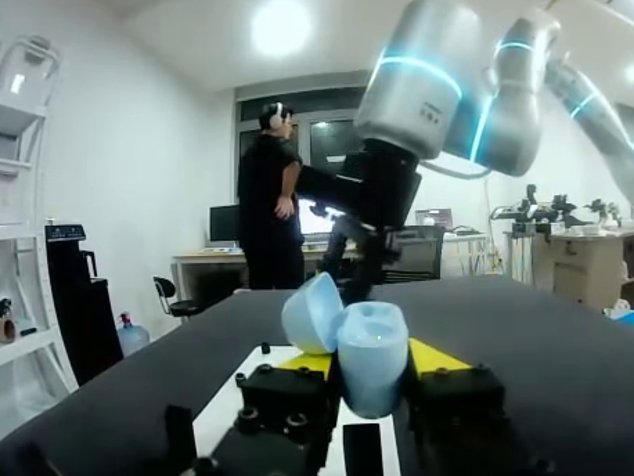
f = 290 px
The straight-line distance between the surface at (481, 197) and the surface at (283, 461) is 3.03m.
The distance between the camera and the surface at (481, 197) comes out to 2.56m.
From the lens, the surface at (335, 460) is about 0.14m away.
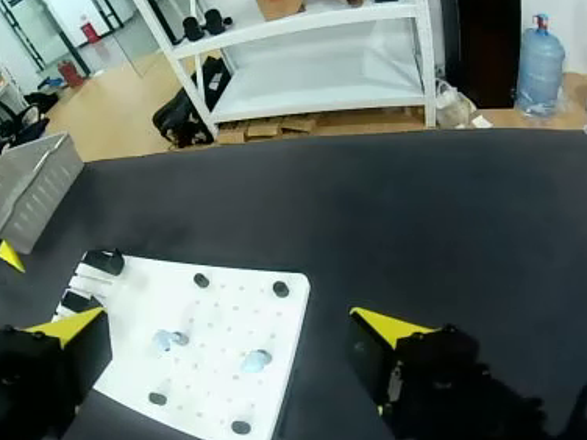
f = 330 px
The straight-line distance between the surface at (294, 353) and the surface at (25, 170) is 0.76m.
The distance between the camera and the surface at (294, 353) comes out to 0.25m.
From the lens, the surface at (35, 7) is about 2.52m away.
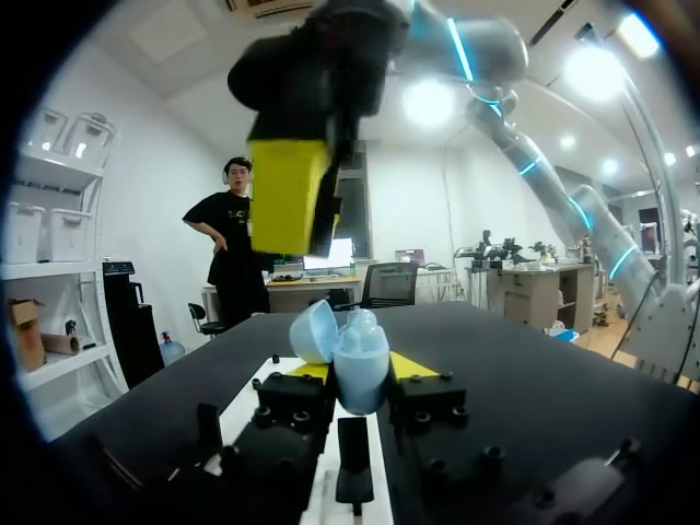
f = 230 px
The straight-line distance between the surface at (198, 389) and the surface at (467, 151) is 3.58m.
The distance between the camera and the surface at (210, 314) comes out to 2.08m.
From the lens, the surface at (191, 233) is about 1.89m away.
